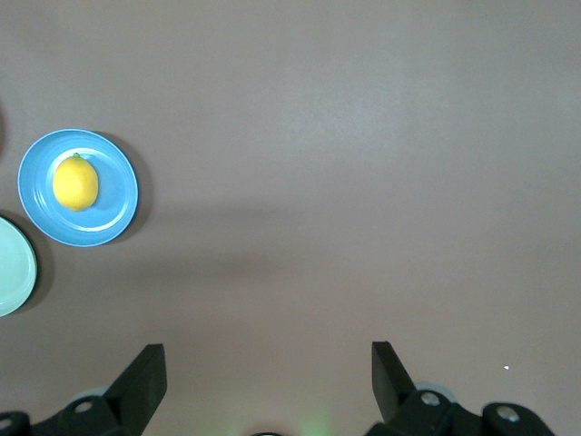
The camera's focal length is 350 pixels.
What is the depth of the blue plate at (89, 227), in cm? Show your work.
Physical span ≈ 19.9 cm
Edges: (34, 143), (121, 231)
Apparent span = √((121 − 34)² + (231 − 143)²) = 124 px
Distance from the camera = focal length × physical span / apparent span = 350 × 19.9 / 124 = 56.2 cm
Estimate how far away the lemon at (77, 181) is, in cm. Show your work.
Physical span ≈ 7.5 cm
Edges: (58, 201), (92, 167)
Apparent span = √((92 − 58)² + (201 − 167)²) = 48 px
Distance from the camera = focal length × physical span / apparent span = 350 × 7.5 / 48 = 54.7 cm
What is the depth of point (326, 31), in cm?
56.8
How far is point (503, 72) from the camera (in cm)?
58.2
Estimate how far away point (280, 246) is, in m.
0.63
